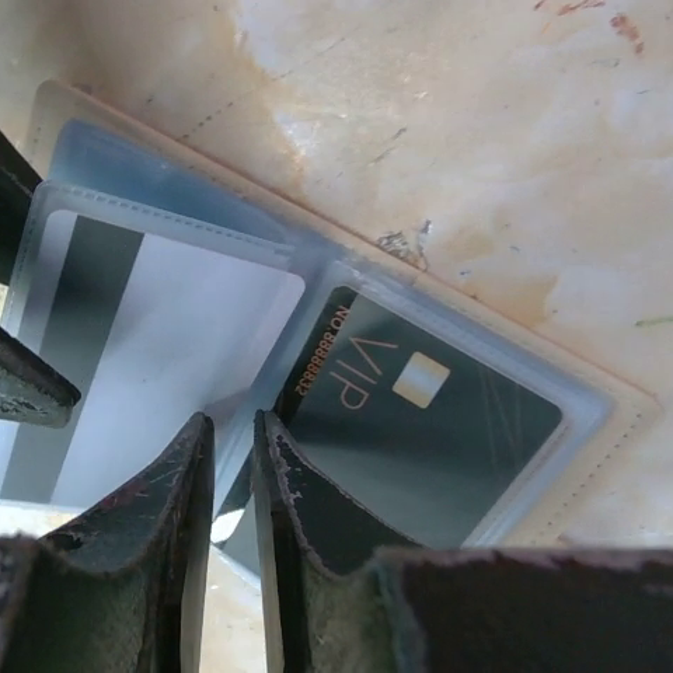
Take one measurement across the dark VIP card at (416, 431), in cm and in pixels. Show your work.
True size ≈ 5.3 cm
Opposite edges: (296, 364), (510, 484)
Size in pixels = √((510 - 296)² + (484 - 364)²) = 245 px
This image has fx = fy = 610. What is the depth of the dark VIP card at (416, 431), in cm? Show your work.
Distance from the camera = focal length · true size / size in pixels = 610 · 5.3 / 245 = 13.2 cm
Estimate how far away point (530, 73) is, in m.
0.115
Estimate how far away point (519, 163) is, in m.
0.121
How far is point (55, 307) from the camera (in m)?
0.120
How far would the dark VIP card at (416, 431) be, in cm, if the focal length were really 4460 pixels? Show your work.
Distance from the camera = focal length · true size / size in pixels = 4460 · 5.3 / 245 = 96.5 cm
